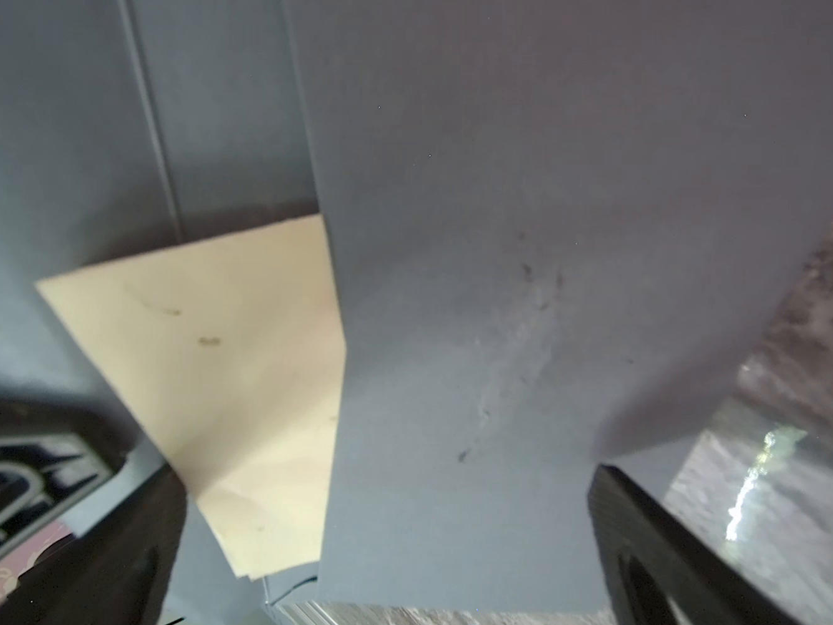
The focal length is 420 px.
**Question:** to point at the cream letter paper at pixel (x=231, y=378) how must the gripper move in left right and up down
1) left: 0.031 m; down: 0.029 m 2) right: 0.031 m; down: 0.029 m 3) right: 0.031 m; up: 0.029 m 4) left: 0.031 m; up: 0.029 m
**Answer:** 4) left: 0.031 m; up: 0.029 m

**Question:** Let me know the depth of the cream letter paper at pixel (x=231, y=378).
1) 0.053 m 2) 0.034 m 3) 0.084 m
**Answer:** 3) 0.084 m

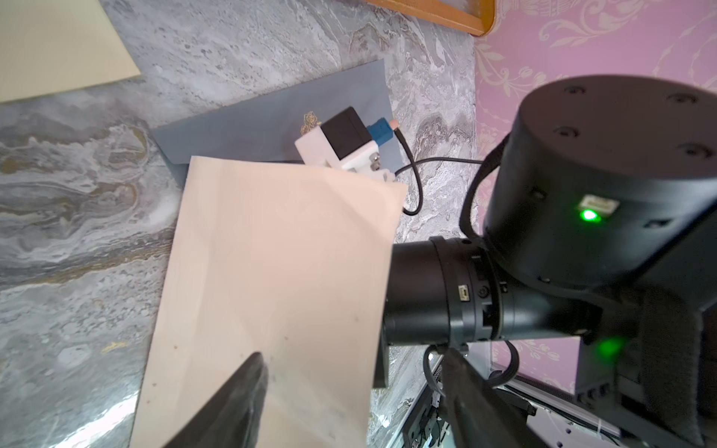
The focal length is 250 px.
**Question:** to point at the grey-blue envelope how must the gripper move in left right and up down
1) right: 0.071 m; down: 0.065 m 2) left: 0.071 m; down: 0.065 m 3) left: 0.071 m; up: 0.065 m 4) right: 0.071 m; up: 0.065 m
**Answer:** 3) left: 0.071 m; up: 0.065 m

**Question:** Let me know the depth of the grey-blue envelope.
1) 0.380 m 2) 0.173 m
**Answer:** 2) 0.173 m

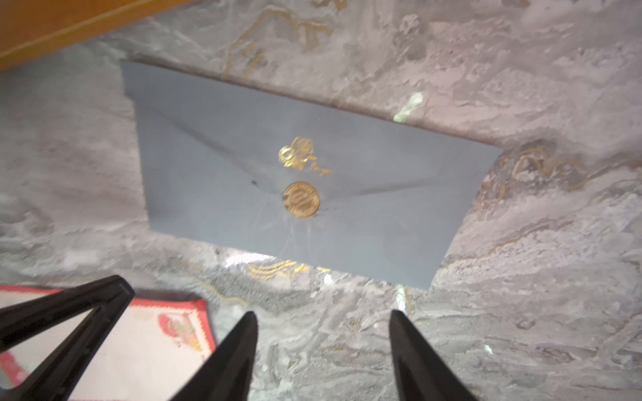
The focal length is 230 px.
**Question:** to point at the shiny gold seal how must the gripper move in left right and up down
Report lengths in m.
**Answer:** Left: 0.015 m; up: 0.017 m.

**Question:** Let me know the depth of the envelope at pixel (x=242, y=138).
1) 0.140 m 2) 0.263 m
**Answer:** 1) 0.140 m

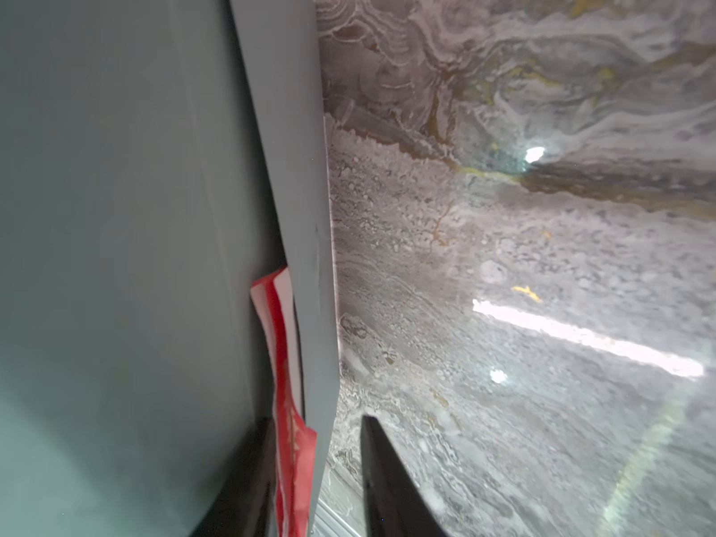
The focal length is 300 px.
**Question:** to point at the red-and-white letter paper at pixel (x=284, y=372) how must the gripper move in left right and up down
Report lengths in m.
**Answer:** Left: 0.010 m; up: 0.016 m.

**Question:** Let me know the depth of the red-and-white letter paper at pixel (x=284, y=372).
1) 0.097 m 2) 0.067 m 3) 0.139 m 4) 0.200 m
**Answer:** 1) 0.097 m

